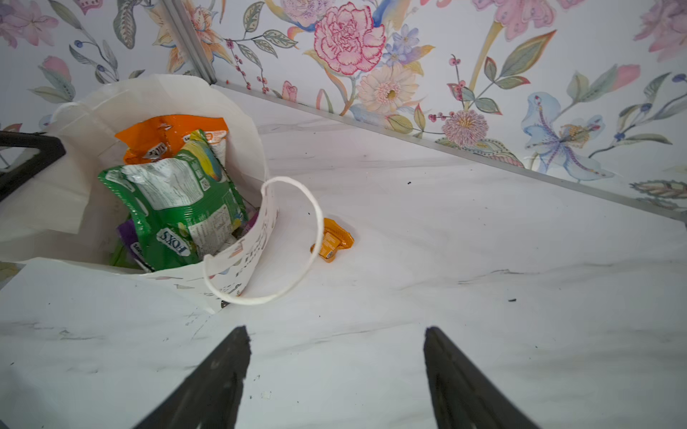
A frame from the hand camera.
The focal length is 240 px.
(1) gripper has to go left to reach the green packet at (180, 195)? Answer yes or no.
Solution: Yes
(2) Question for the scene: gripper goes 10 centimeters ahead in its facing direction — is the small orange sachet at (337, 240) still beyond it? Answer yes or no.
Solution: Yes
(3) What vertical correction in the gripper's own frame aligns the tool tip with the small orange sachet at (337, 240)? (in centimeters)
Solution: Down 15.7 centimeters
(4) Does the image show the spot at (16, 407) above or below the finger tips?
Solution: Below
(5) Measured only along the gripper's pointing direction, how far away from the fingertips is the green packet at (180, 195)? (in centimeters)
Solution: 16.2 centimeters
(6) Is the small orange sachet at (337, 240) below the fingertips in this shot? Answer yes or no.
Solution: No
